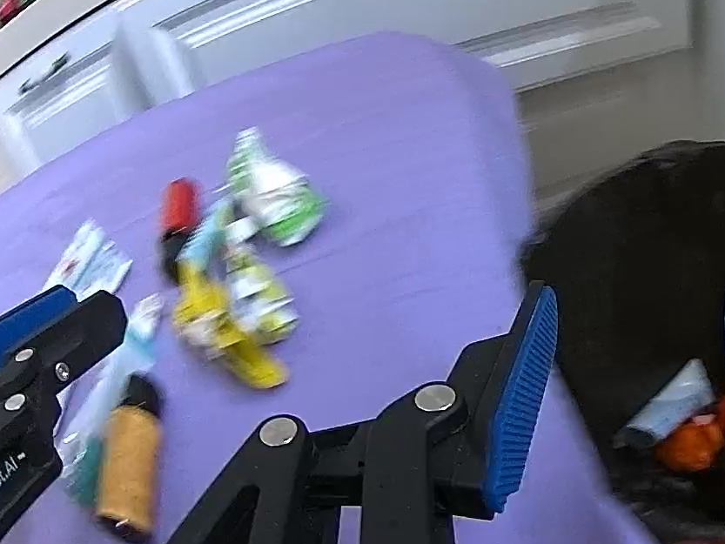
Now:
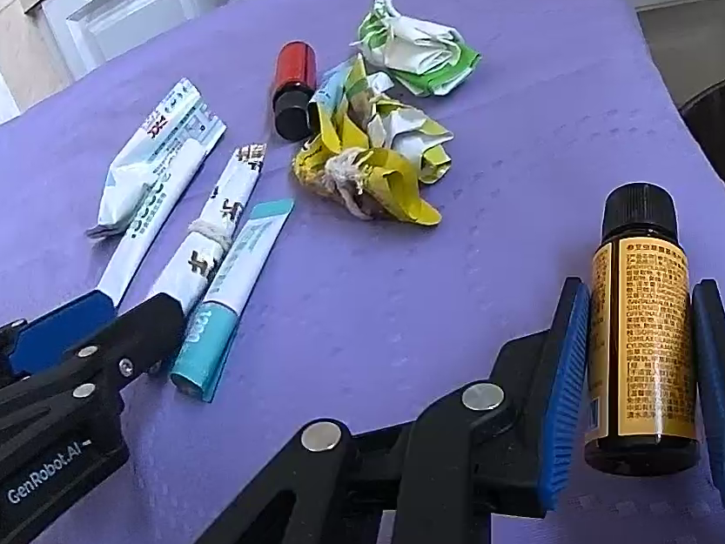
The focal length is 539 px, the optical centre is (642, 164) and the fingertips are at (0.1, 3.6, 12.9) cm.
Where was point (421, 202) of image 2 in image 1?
[268, 362]
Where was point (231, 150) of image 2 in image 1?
[132, 294]
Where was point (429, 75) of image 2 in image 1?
[281, 224]
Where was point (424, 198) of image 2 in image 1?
[273, 355]
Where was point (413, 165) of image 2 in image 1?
[252, 333]
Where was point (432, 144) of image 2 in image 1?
[272, 308]
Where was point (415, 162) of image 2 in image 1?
[253, 330]
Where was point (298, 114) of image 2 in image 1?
[178, 262]
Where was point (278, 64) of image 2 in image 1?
[165, 205]
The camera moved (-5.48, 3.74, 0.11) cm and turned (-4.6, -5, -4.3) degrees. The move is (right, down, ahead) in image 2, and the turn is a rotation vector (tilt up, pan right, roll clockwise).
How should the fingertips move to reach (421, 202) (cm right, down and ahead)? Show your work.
Match in image 1: (268, 362)
Lens distortion: too large to triangulate
Depth by eye ~ 16.5 cm
Right of the camera ~ -7.2 cm
Down from the camera ~ 1.2 cm
From the fingertips = (right, down, depth) - fingertips = (-7.2, 1.2, 16.5) - (0.1, 3.6, 12.9) = (-7.3, -2.4, 3.6) cm
Would the fingertips close on that exact spot? no
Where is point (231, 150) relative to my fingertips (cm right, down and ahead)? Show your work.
Match in image 1: (132, 294)
Lens distortion: too large to triangulate
Depth by eye ~ 21.2 cm
Right of the camera ~ -20.6 cm
Down from the camera ~ -0.7 cm
From the fingertips = (right, down, depth) - fingertips = (-20.6, -0.7, 21.2) - (0.1, 3.6, 12.9) = (-20.7, -4.3, 8.3) cm
Would the fingertips close on that exact spot? no
